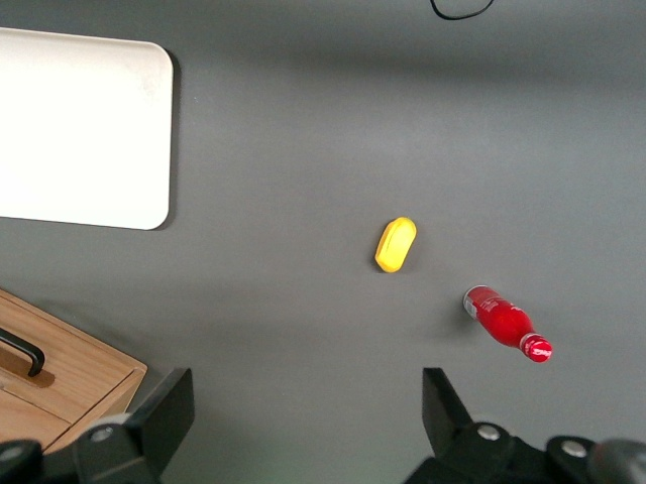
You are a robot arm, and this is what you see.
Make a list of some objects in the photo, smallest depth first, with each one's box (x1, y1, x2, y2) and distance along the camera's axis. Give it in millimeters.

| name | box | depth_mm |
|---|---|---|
| red bottle | [463, 285, 552, 363] | 476 |
| wooden drawer box | [0, 290, 146, 452] | 518 |
| yellow object | [374, 217, 417, 272] | 550 |
| white tray | [0, 28, 173, 230] | 562 |

